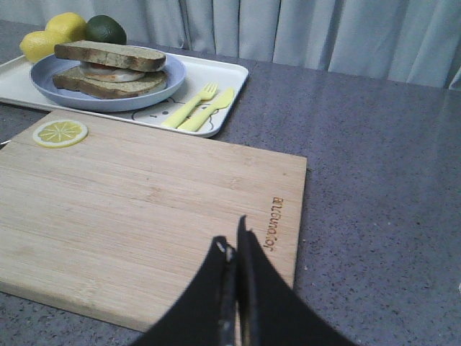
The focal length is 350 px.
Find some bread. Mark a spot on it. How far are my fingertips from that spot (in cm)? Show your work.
Where the fingertips would meet: pixel (237, 262), depth ≈ 11.7 cm
Bread: pixel (142, 59), depth ≈ 50.9 cm
Ahead = object depth - fingertip depth = 50.9 - 11.7 = 39.2 cm
Right of the fingertips ≈ -12.5 cm
Down from the fingertips ≈ -18.2 cm
Total distance = √(ahead² + right² + down²) = √(39.2² + (-12.5)² + (-18.2)²) = 45.0 cm
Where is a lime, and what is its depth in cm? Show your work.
Position in the image: (103, 29)
Edge pixels: (86, 26), (123, 31)
Span in pixels = √((123 - 86)² + (31 - 26)²) = 37 px
True span ≈ 6.5 cm
Depth = focal length × true span / span in pixels = 350 × 6.5 / 37 = 61.5 cm
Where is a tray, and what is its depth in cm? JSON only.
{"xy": [18, 91], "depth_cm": 53.1}
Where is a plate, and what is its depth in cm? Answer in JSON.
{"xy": [50, 65], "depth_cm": 56.1}
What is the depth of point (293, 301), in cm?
7.5
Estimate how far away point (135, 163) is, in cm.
38.2
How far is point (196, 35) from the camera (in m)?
0.74
